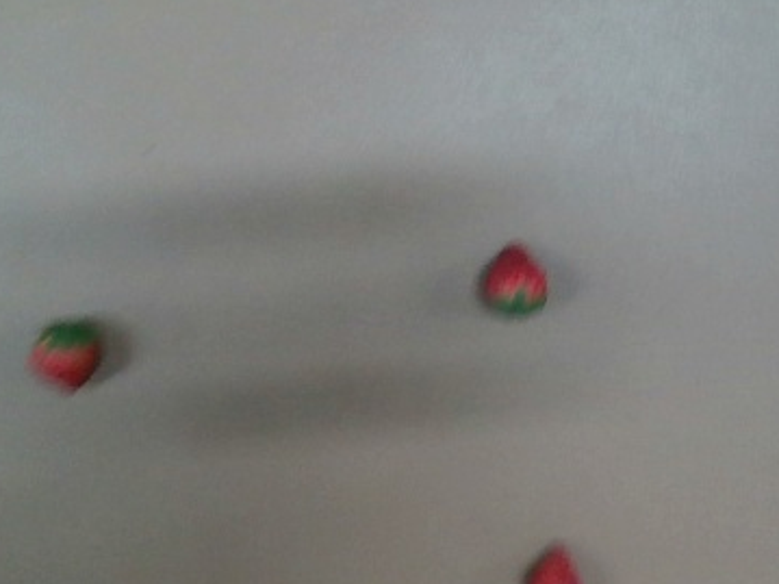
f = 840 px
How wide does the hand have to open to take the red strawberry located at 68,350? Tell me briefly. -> Looks like 1.2 inches.
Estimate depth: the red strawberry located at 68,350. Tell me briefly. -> Maybe 16.3 inches.
